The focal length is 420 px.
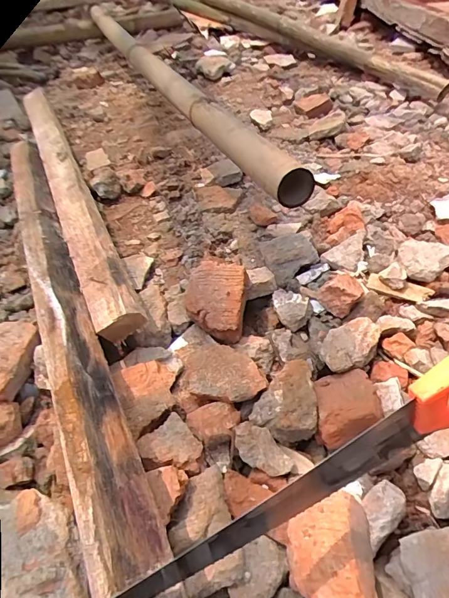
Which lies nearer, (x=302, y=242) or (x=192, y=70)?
(x=302, y=242)

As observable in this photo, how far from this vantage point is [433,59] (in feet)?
3.933

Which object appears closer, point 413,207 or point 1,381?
point 1,381

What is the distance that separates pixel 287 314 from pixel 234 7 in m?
1.383

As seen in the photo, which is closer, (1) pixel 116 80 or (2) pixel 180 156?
(2) pixel 180 156

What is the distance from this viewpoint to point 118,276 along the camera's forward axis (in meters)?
0.565

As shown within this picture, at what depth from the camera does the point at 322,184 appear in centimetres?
79.2

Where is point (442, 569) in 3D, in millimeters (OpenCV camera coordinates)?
(197, 244, 376)

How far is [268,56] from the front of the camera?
135.0cm

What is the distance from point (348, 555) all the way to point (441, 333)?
1.088ft

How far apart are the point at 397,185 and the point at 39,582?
0.778 m

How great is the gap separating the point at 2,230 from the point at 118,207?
225mm

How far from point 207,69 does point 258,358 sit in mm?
1023

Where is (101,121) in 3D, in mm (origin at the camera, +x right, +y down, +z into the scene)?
(-308, -446, 1049)

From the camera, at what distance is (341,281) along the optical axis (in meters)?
0.568

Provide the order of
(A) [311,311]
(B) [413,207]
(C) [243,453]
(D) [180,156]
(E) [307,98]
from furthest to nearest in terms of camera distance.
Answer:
(E) [307,98], (D) [180,156], (B) [413,207], (A) [311,311], (C) [243,453]

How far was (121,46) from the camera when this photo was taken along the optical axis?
4.273 feet

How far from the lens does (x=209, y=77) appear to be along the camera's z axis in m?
1.215

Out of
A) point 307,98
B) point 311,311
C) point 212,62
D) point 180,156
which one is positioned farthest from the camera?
point 212,62

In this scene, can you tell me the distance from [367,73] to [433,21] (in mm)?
218

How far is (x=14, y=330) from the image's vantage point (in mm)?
572

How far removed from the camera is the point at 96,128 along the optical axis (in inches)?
40.27

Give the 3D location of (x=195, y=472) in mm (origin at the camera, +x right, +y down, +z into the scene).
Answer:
(-32, 194, 467)
